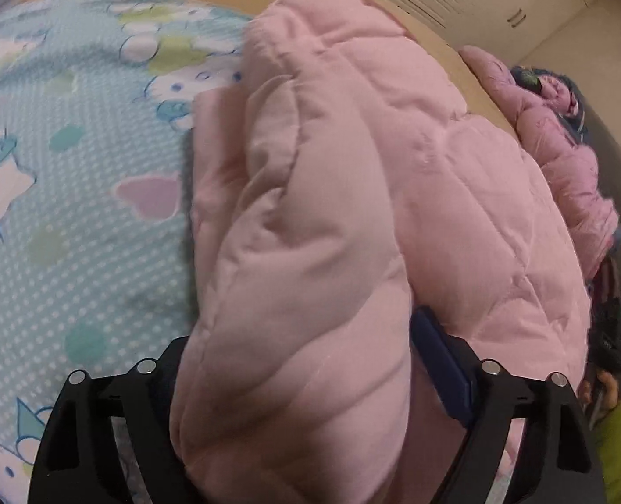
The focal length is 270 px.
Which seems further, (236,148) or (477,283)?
(236,148)

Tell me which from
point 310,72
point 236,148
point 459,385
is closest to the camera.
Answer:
point 459,385

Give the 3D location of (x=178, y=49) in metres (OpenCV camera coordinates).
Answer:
(-0.098, -0.146, 0.138)

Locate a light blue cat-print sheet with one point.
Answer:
(55, 226)

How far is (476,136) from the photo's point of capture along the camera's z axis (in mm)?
129

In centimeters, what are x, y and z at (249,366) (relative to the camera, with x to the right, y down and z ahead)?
(-1.5, 2.8, 6.2)

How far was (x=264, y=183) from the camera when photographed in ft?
0.251

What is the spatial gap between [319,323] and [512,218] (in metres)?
0.113

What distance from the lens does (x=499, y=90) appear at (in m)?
0.858

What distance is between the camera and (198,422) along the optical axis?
0.058m

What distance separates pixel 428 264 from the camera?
95 millimetres

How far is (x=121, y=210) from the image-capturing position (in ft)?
0.358

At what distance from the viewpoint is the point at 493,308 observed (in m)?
0.096

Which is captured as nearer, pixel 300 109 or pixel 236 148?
pixel 300 109

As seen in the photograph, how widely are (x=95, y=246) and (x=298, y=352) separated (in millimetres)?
106

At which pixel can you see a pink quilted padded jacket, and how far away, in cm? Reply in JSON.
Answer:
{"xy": [361, 182], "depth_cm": 7.7}

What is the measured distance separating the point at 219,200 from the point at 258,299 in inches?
2.35

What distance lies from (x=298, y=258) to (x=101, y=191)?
0.379 feet

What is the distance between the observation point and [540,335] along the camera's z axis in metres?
0.094
